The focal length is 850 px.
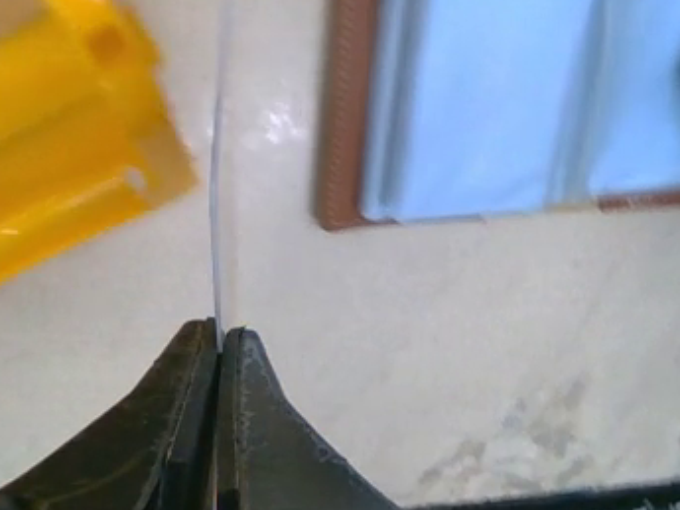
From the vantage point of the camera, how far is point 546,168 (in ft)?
0.90

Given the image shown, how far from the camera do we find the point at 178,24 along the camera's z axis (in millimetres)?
226

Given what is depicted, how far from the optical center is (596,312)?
1.069 ft

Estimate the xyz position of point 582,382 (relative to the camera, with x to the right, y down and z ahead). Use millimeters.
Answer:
(94, 49, 343)

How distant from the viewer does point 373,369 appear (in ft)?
1.01

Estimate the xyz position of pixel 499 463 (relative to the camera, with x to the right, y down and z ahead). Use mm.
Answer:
(63, 83, 350)

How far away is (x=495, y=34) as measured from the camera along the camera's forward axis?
0.807ft

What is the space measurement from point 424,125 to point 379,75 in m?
0.02

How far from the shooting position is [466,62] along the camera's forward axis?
0.25 metres

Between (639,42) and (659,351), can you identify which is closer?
(639,42)

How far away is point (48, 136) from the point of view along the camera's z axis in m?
0.21

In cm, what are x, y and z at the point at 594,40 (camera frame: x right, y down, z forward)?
(7.6, -6.5, 25.8)

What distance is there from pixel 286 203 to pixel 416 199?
4.0 centimetres

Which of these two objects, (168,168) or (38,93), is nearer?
(168,168)

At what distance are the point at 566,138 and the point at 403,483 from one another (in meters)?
0.15

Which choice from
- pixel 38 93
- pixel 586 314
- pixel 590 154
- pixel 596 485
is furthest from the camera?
pixel 596 485

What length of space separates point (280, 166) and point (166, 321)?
0.207 feet

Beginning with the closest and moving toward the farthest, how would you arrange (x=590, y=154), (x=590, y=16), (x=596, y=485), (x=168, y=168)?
1. (x=168, y=168)
2. (x=590, y=16)
3. (x=590, y=154)
4. (x=596, y=485)

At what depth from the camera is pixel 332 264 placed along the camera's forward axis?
0.918ft

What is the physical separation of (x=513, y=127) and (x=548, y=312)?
3.38 inches

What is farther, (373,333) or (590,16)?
(373,333)

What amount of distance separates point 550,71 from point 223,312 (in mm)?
127

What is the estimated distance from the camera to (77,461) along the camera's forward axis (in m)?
0.09
